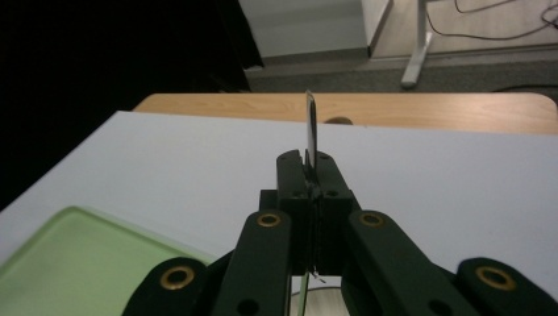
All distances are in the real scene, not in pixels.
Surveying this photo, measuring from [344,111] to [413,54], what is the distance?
1.32m

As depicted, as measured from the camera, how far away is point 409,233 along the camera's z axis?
26.1cm

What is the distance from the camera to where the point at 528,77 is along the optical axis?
120.6 centimetres

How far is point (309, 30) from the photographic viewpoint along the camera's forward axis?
1709 millimetres

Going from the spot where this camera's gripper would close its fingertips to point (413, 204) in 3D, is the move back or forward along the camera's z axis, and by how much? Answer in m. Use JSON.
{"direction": "forward", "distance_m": 0.167}

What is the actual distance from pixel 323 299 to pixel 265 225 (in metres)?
0.18

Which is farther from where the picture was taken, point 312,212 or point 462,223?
point 462,223

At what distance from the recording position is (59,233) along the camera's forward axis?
1.403ft

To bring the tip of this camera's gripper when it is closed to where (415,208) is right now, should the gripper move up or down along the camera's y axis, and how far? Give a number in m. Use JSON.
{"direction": "down", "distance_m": 0.040}

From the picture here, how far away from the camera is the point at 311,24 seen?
5.493 ft

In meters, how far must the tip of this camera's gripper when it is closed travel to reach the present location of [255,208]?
0.24

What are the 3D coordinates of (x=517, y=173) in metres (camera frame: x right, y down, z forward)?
(0.227, 0.014, 0.268)

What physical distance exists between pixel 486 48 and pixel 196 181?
5.345 ft

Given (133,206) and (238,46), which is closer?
(133,206)

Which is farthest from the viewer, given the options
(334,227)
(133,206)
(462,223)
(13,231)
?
(13,231)

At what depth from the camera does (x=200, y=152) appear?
1.497 ft

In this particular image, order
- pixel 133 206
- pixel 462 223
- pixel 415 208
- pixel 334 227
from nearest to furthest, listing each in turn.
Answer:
pixel 334 227, pixel 462 223, pixel 415 208, pixel 133 206

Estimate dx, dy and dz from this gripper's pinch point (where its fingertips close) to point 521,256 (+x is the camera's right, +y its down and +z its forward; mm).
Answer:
(182, 68, 110)

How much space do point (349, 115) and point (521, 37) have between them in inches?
59.99

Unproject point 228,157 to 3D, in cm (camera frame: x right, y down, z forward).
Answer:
(-7.3, -0.2, 42.5)

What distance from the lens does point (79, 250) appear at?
38.9 centimetres

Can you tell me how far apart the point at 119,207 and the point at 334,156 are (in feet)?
1.07

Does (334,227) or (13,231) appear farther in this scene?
(13,231)

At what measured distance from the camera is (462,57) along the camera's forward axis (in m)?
1.42

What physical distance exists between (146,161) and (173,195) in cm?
12.2

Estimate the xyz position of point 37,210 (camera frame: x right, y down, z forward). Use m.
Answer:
(-0.418, 0.089, 0.493)

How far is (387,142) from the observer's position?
345mm
